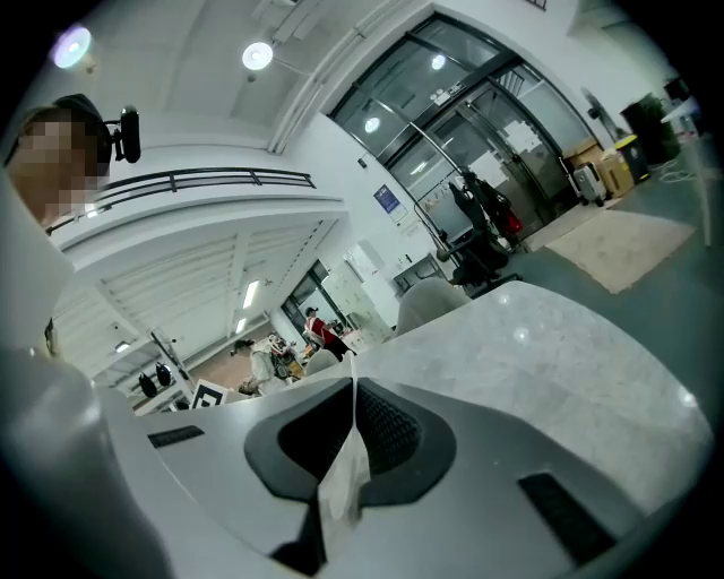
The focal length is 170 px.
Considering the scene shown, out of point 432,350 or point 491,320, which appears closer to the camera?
point 491,320

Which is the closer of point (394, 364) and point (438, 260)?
point (394, 364)

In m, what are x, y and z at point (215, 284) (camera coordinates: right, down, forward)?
(-2.624, -0.189, 2.634)

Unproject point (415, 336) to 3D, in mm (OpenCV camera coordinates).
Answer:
(165, 118, 458)

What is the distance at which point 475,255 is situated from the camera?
4.369ft

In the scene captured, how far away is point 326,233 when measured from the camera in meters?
3.687

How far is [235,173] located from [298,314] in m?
4.045

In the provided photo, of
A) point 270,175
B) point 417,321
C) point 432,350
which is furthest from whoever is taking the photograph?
point 270,175

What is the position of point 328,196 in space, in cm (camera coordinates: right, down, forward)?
(-52.0, -180.8, 285.8)

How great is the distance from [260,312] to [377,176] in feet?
17.084

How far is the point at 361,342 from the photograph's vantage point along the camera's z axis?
12.194 feet

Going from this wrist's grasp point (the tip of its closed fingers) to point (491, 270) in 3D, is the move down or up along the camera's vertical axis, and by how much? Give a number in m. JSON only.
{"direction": "up", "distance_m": 0.273}

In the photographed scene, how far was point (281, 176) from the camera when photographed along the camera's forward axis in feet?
8.880

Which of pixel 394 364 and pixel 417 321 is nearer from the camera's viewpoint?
pixel 394 364

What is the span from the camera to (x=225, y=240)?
2.024 m

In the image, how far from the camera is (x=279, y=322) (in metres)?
5.398

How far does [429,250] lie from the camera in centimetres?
270.7

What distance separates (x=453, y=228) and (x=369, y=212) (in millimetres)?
1523

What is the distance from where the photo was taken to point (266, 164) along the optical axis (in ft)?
9.010

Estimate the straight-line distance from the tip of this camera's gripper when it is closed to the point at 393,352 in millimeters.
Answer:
388

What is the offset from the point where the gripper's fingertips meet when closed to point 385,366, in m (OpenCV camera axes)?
(0.080, 0.134, 0.310)

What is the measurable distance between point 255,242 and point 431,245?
2971 mm

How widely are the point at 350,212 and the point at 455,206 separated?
76.40 inches

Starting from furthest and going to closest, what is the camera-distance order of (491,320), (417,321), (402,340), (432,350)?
(417,321) > (402,340) > (432,350) > (491,320)

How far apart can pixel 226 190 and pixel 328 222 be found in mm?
2175

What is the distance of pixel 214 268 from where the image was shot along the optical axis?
2294 mm

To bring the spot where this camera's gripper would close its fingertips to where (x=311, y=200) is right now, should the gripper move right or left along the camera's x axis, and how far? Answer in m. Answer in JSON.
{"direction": "left", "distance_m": 0.754}
